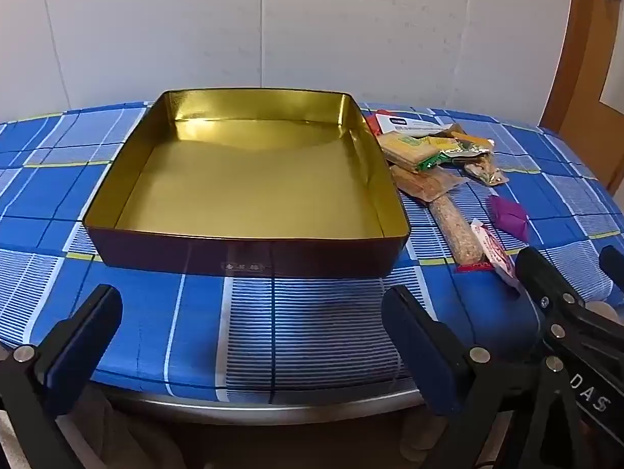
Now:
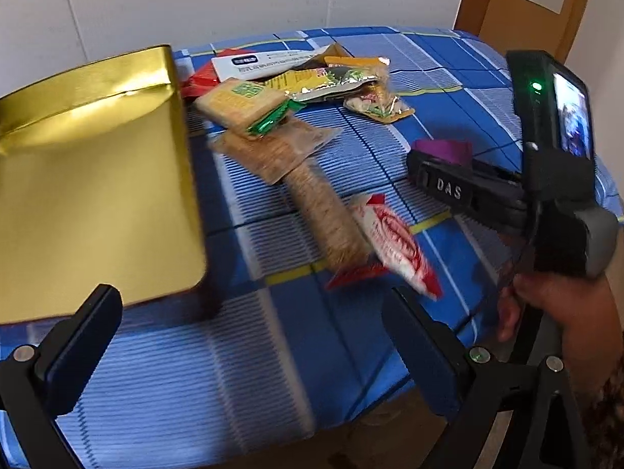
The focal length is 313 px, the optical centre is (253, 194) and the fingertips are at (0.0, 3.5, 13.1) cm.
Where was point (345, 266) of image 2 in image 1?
[469, 259]
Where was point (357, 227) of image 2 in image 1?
[477, 238]
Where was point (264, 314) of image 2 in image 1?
[418, 280]
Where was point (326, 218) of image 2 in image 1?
[459, 229]
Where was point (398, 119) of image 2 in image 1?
[497, 184]
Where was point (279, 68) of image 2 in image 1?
[422, 132]
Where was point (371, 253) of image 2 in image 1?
[485, 254]
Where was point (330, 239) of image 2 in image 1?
[461, 242]
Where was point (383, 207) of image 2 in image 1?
[489, 232]
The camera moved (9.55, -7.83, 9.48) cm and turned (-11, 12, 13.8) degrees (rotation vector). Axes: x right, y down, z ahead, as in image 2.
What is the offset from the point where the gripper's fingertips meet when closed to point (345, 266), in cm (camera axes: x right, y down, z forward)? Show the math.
Same point in image 1: (469, 259)
Lens distortion: noticeable, but triangulation still works here
Without the rotation = (469, 259) rotated by (11, -12, -13.8) degrees = (384, 155)
Shift in y = 155 − 266 = -111 px
Pixels from centre = 155 − 194 = -39 px
Depth = (focal length × move down − pixels from centre × move ahead) / shift = (313 × (-7.83) − (-39) × 9.48) / (-111) = (-2450.79 − (-369.72)) / (-111) = -2081.07 / (-111) = 18.7 cm
Right of the camera ≈ 5.8 cm
Down from the camera ≈ 4.6 cm
From the fingertips = (right, down, depth) − fingertips = (5.8, 4.6, 18.7) − (0.0, 3.5, 13.1) = (5.8, 1.1, 5.6) cm
If I closed now, would that point be between the fingertips? no
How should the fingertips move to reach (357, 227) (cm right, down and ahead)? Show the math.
Same point in image 1: (477, 238)
Lens distortion: noticeable, but triangulation still works here
Without the rotation = (477, 238) rotated by (11, -12, -13.8) degrees = (388, 135)
Shift in y = 135 − 227 = -92 px
Pixels from centre = 135 − 194 = -59 px
Depth = (focal length × move down − pixels from centre × move ahead) / shift = (313 × (-7.83) − (-59) × 9.48) / (-92) = (-2450.79 − (-559.32)) / (-92) = -1891.47 / (-92) = 20.6 cm
Right of the camera ≈ 7.2 cm
Down from the camera ≈ 2.3 cm
From the fingertips = (right, down, depth) − fingertips = (7.2, 2.3, 20.6) − (0.0, 3.5, 13.1) = (7.2, -1.2, 7.5) cm
If I closed now, would that point be between the fingertips? no
